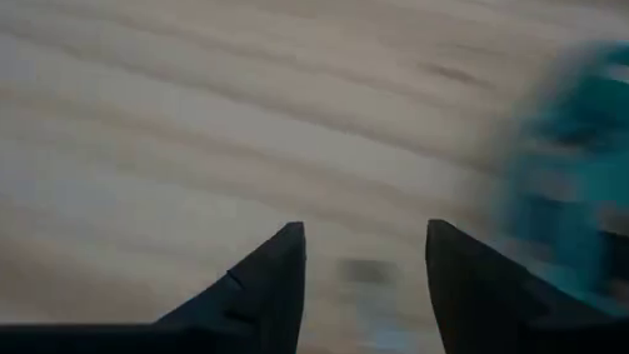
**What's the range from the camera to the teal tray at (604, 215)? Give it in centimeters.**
Somewhere near 21.2cm.

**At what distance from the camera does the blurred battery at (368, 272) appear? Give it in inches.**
Depth: 8.6in.

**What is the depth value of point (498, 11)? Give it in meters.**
0.241m, roughly.

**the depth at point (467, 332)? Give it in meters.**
0.078m.

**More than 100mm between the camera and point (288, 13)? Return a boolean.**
true

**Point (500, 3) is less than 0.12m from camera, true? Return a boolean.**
false

